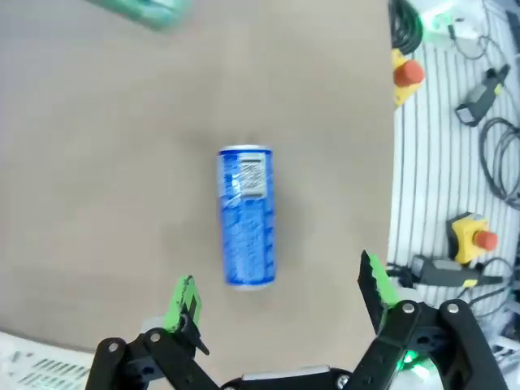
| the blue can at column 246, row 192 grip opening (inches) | 1.9 |
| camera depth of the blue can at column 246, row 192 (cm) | 25.6 |
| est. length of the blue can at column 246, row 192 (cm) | 13.1 |
